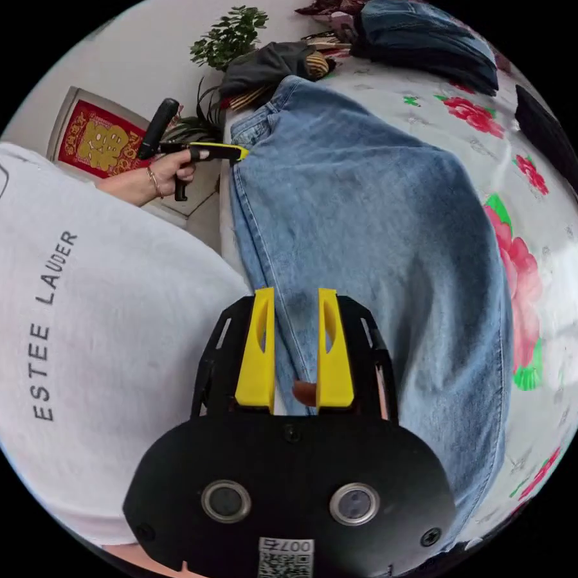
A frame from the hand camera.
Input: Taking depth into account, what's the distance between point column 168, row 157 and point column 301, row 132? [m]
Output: ~0.216 meters
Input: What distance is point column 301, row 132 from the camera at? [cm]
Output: ~22.0 centimeters
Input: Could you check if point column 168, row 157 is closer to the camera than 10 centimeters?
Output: No
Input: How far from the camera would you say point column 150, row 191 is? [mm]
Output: ~218 millimeters
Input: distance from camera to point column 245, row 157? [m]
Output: ~0.266 meters
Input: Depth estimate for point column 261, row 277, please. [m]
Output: ~0.220 meters
